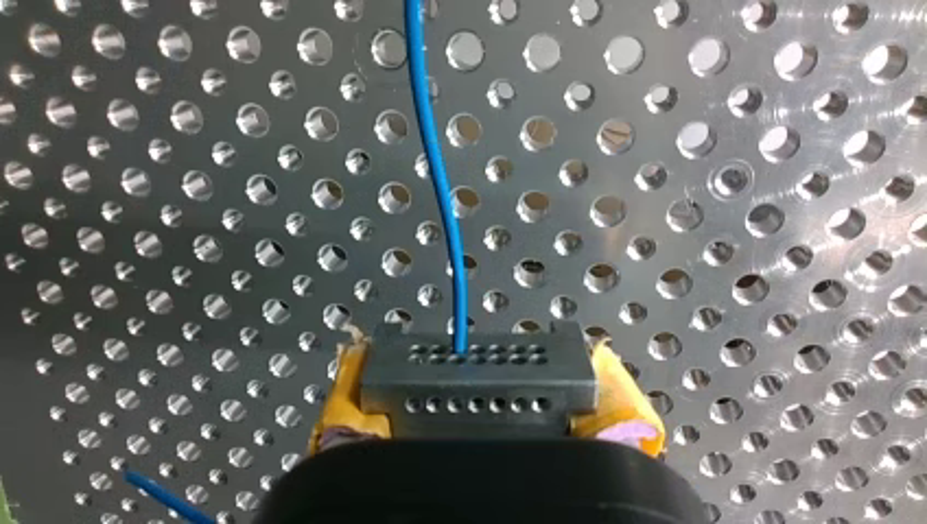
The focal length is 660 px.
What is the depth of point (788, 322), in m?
0.186
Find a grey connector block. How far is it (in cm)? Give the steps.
Location: (503, 391)
Edge pixels: (361, 382), (593, 379)
Apparent size = sqrt((593 - 361)^2 + (382 - 379)^2) = 232 px
Actual size: about 4.1 cm
Distance = focal length * actual size / apparent size = 660 * 4.1 / 232 = 11.7 cm
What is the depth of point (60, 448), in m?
0.252
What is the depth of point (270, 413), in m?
0.228
